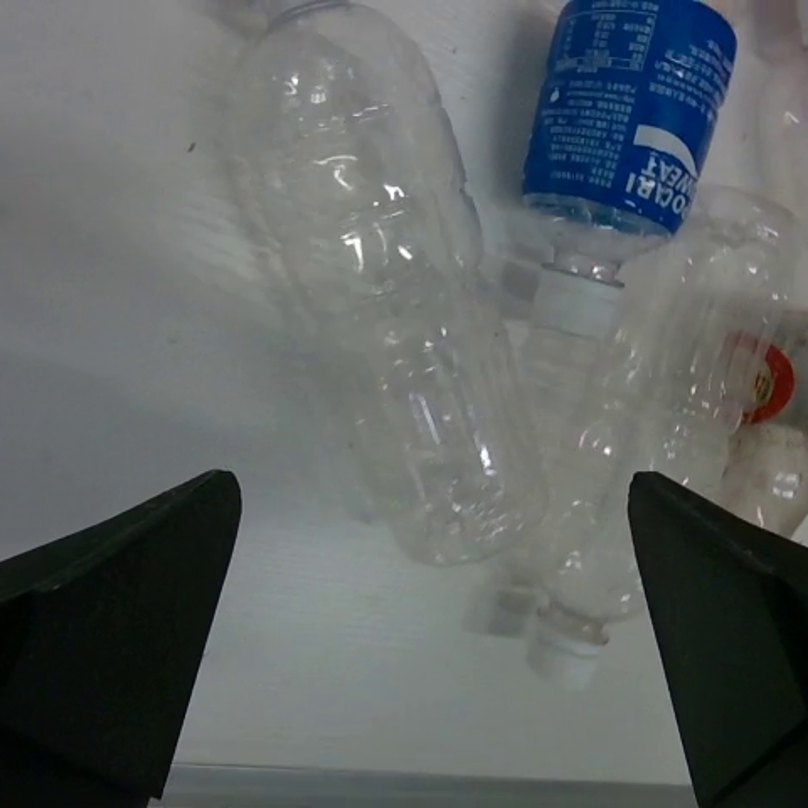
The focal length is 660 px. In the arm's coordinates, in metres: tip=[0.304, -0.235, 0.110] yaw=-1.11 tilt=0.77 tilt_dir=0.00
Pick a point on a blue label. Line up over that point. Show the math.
Blue label: at (642, 68)
Going straight down, the gripper lands at: (331, 403)
Offset right in the image: about 0.093 m
Offset up in the image: about 0.110 m
Image right, in the arm's axes = (cos(yaw), sin(yaw)) = (cos(-1.11), sin(-1.11)) = (0.445, -0.896)
Image up, in the arm's axes = (-sin(yaw), cos(yaw)) = (0.896, 0.445)
Move = offset right * image right + offset up * image up = 0.093 * (0.445, -0.896) + 0.110 * (0.896, 0.445) = (0.140, -0.034) m
Target = tip + move = (0.304, -0.235) + (0.140, -0.034) = (0.444, -0.269) m
Distance to move = sqrt(0.140^2 + (-0.034)^2) = 0.144 m
Lined up to begin with (within 0.02 m)? 0.144 >= 0.02, so no
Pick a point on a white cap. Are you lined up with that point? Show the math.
White cap: at (566, 660)
Going straight down, the gripper lands at: (331, 403)
Offset right in the image: about 0.083 m
Offset up in the image: about -0.108 m
Image right, in the arm's axes = (cos(yaw), sin(yaw)) = (cos(-1.11), sin(-1.11)) = (0.445, -0.896)
Image up, in the arm's axes = (-sin(yaw), cos(yaw)) = (0.896, 0.445)
Move = offset right * image right + offset up * image up = 0.083 * (0.445, -0.896) + (-0.108) * (0.896, 0.445) = (-0.060, -0.122) m
Target = tip + move = (0.304, -0.235) + (-0.060, -0.122) = (0.244, -0.357) m
Distance to move = sqrt((-0.060)^2 + (-0.122)^2) = 0.136 m
Lined up (within 0.02 m)? 0.136 >= 0.02, so no
